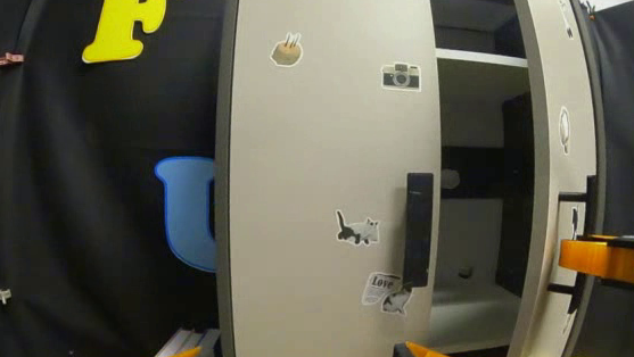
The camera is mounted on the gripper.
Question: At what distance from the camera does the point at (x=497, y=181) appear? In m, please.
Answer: About 0.730m from the camera.

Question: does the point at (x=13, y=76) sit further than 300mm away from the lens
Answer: Yes.

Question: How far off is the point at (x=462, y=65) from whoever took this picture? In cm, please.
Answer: The depth is 47.2cm.

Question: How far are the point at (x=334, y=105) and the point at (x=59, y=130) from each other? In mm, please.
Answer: Straight line: 780mm.

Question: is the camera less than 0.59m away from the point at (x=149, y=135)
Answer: No.

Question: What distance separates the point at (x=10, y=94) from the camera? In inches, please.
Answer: Maybe 28.4in.

